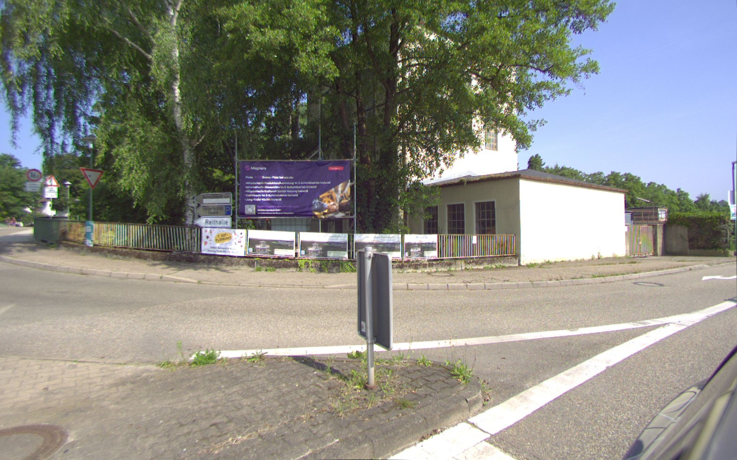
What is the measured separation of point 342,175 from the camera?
457 inches

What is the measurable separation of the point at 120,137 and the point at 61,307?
7806 millimetres

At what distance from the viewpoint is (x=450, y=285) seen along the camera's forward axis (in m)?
9.30

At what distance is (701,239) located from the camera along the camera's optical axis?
23131 mm

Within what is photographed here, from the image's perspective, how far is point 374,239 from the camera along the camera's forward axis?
11245 millimetres

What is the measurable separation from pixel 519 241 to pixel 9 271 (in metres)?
16.0

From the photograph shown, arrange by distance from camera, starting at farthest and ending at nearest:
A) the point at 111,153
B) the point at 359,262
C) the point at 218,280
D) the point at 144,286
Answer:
the point at 111,153, the point at 359,262, the point at 218,280, the point at 144,286

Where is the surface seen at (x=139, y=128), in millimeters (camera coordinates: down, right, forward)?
(-2919, -6953, 11838)

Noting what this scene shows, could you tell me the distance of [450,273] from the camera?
1109 centimetres

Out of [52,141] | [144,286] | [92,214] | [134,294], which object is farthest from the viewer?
[92,214]

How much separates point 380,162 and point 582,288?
274 inches

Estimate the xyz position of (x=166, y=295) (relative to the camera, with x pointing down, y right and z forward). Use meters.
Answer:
(1.34, -3.91, 7.56)

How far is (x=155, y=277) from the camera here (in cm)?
937

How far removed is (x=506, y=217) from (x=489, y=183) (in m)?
1.61

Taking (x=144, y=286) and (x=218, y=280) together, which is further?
(x=218, y=280)

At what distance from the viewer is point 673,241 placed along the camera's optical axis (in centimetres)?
2428

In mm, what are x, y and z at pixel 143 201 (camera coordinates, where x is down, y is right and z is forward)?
(-906, -8626, 14957)

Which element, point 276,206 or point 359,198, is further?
point 359,198

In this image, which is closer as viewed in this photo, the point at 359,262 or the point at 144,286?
the point at 144,286

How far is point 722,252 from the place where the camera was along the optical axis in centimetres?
2236

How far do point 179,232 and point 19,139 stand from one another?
752 centimetres

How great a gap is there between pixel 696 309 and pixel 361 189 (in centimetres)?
910

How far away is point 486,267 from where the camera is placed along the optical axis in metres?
13.3
